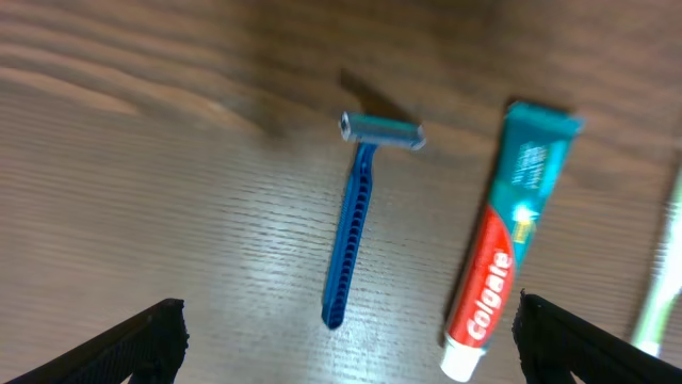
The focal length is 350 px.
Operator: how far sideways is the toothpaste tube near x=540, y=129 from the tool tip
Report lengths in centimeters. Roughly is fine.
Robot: About 10 centimeters to the right.
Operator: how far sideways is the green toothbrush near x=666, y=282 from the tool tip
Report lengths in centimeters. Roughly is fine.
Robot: About 18 centimeters to the right.
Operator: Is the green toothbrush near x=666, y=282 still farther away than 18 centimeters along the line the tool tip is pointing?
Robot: No
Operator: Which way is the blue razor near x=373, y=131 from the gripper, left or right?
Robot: Right, no doubt.
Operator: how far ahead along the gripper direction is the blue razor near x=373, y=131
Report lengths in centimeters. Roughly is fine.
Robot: 8 centimeters forward.
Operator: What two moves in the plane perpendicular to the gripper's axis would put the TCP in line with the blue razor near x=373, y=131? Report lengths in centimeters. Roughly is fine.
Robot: It's 1 centimeter to the right and 3 centimeters up.
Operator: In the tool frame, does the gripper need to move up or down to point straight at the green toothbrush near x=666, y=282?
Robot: Shift down.
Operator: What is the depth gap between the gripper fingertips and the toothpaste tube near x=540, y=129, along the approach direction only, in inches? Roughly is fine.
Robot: Around 4 inches to go.
